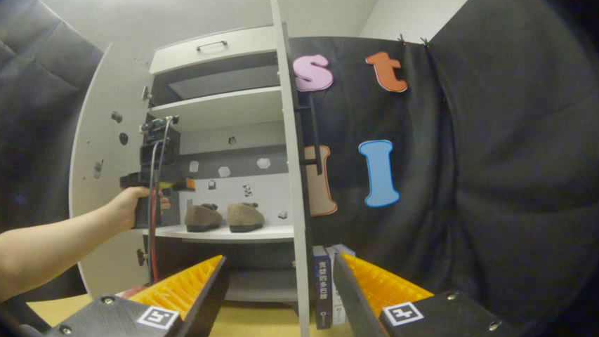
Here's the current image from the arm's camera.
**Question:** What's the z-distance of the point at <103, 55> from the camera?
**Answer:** 0.359 m

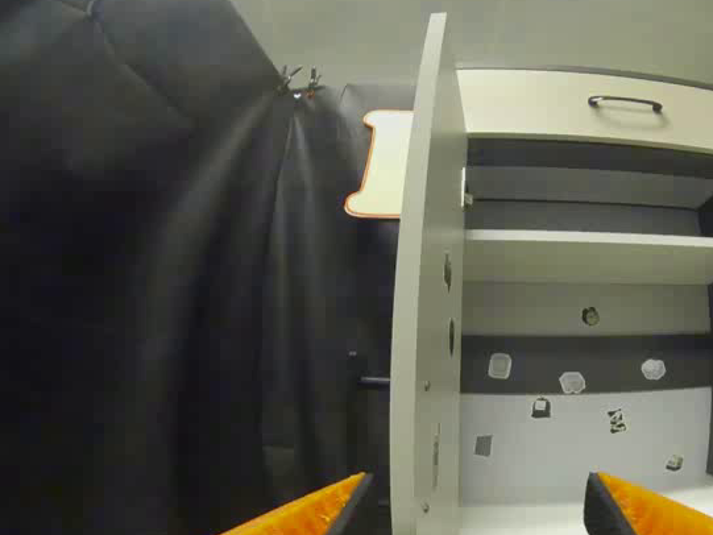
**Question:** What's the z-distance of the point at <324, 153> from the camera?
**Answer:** 0.975 m

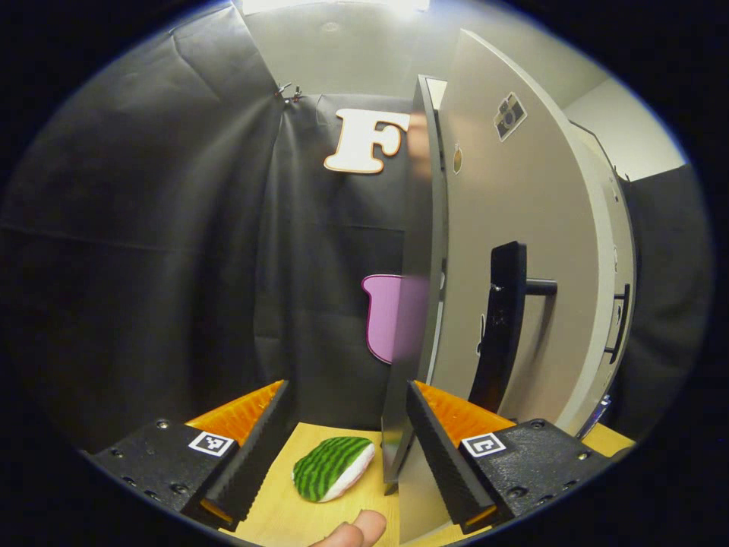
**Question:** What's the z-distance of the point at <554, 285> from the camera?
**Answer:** 0.110 m

